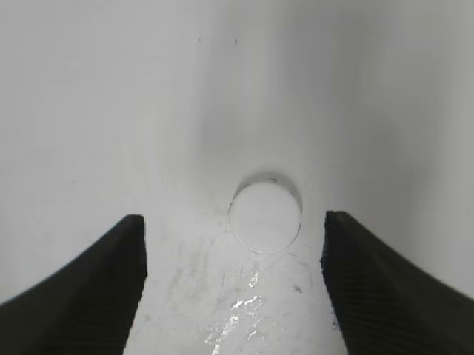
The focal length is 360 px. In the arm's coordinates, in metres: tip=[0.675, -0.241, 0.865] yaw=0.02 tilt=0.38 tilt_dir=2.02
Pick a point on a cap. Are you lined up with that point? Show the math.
Cap: at (265, 217)
Where the gripper would land: (256, 198)
Error right in the image ≈ 0.006 m
Error up in the image ≈ -0.011 m
Image right, in the arm's axes = (cos(yaw), sin(yaw)) = (cos(0.02), sin(0.02)) = (1.000, 0.020)
Image up, in the arm's axes = (-sin(yaw), cos(yaw)) = (-0.020, 1.000)
Move = error right × image right + error up × image up = 0.006 × (1.000, 0.020) + (-0.011) × (-0.020, 1.000) = (0.006, -0.011) m
Goal = tip + move = (0.675, -0.241) + (0.006, -0.011) = (0.681, -0.252) m
Distance to move = √(0.006² + (-0.011)²) = 0.013 m
Lined up (within 0.02 m)? 0.013 < 0.02, so yes
